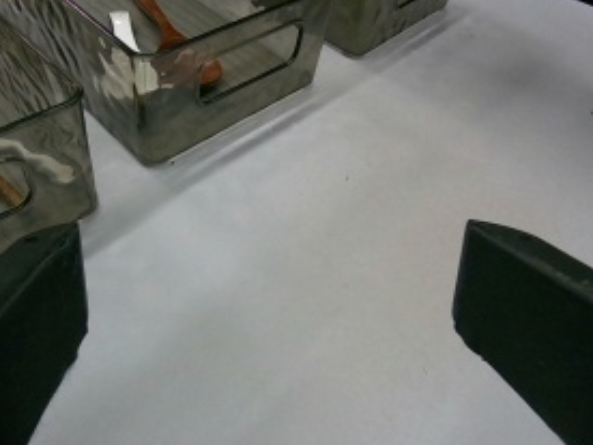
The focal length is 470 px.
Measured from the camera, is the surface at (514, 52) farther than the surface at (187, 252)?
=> Yes.
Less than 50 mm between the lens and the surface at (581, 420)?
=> No.
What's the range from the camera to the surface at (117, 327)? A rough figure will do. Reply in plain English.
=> Somewhere near 205 mm.
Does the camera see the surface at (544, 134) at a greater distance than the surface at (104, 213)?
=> Yes.
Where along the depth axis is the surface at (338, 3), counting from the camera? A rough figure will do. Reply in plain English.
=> Around 354 mm.
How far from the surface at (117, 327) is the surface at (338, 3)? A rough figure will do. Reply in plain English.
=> About 284 mm.
